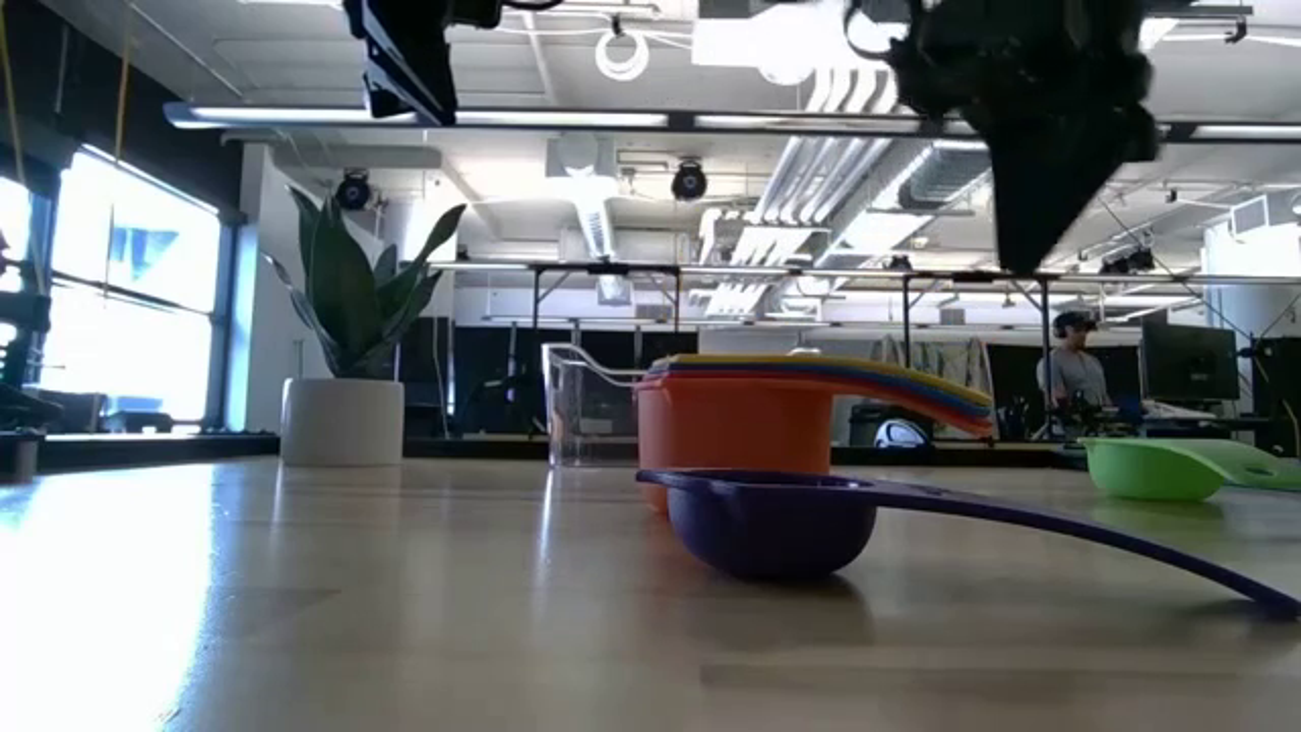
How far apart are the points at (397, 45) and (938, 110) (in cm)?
33.5
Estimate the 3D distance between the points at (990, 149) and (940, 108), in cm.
7.9
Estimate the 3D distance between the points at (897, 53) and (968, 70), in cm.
4.0
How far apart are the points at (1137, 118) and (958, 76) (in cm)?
9.5
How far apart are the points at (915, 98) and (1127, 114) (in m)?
0.11
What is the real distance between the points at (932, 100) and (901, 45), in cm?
4.9
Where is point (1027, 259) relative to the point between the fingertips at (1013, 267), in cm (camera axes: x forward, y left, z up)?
0.2, -0.8, 0.4
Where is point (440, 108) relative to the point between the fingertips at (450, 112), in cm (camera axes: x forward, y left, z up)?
0.4, 0.8, 0.4
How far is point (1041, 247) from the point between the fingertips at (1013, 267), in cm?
1.6
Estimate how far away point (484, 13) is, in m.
0.50
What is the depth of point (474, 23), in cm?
51.4
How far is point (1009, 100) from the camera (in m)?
0.30
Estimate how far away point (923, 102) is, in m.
0.37
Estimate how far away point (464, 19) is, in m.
0.51
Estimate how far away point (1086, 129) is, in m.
0.28
